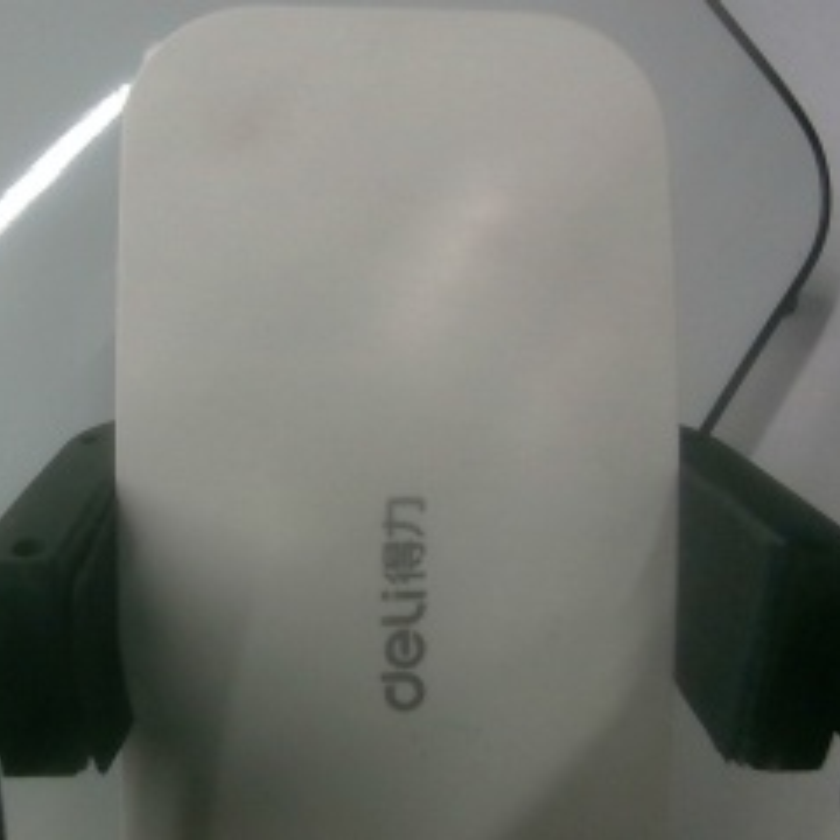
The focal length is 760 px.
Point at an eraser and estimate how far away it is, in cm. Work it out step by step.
Location: (393, 435)
Edges: (117, 423), (673, 423)
Apparent size = 673 - 117 = 556 px
Actual size ≈ 6.1 cm
Depth = focal length × actual size / apparent size = 760 × 6.1 / 556 = 8.3 cm
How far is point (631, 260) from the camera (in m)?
0.082
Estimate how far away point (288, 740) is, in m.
0.082
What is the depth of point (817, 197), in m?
0.198
